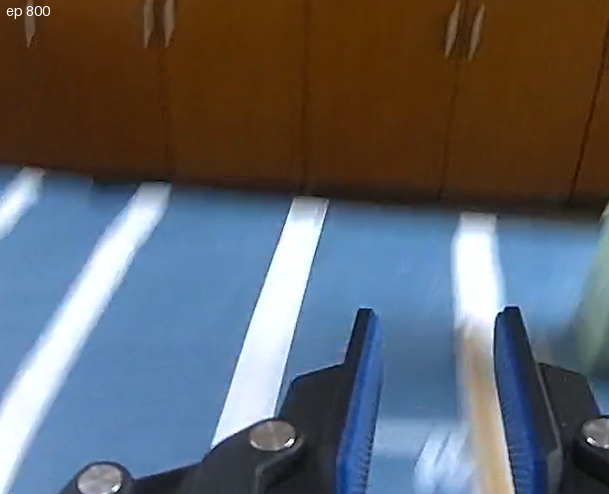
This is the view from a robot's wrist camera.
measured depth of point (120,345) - 34.3 centimetres
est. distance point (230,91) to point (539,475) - 146.1 centimetres
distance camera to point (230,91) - 144.9 centimetres
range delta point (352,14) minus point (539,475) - 122.4 centimetres
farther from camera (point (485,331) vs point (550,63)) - point (550,63)
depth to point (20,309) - 36.4 centimetres
